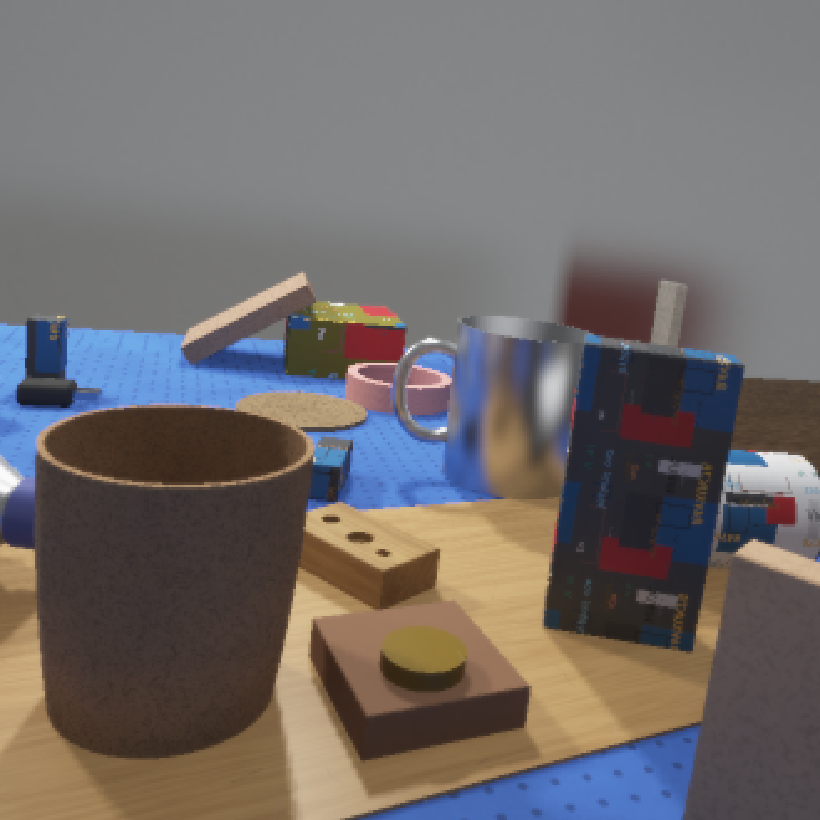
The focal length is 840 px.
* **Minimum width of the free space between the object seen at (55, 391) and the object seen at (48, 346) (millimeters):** 14
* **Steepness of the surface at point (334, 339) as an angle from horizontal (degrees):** 90
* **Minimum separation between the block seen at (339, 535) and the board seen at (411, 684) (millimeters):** 26
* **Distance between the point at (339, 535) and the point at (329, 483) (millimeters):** 98
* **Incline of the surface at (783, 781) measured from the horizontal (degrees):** 90
